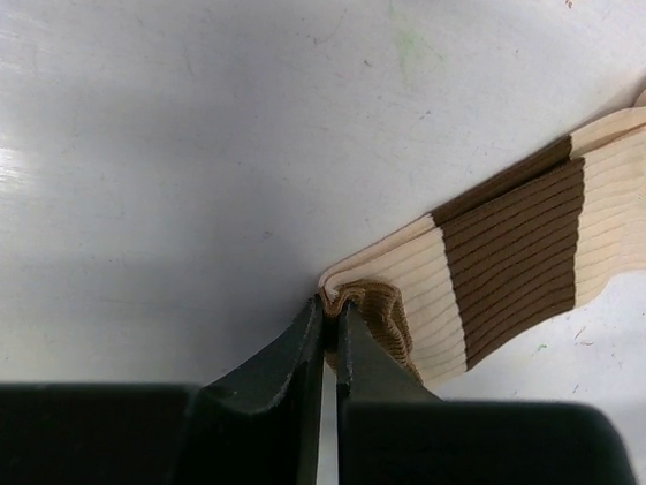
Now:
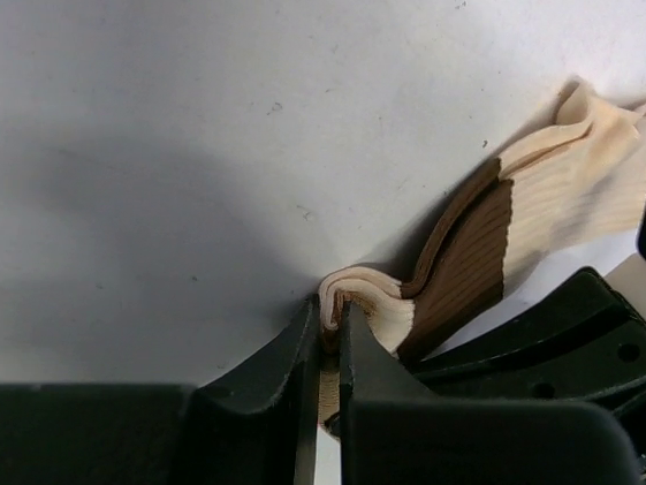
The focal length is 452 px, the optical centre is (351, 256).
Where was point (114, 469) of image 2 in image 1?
on the gripper
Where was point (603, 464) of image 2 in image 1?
on the gripper
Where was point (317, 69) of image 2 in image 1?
[295, 198]
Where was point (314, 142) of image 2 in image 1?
[307, 250]
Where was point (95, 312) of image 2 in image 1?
hidden
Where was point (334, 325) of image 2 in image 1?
on the gripper
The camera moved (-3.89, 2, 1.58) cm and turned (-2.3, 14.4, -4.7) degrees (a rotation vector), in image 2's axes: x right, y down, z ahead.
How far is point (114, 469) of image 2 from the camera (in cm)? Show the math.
Same point in image 1: it moves with the camera, so can't triangulate
Estimated depth ≈ 3.0 cm
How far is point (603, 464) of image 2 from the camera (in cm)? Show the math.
Same point in image 1: it moves with the camera, so can't triangulate
Estimated depth ≈ 3.1 cm
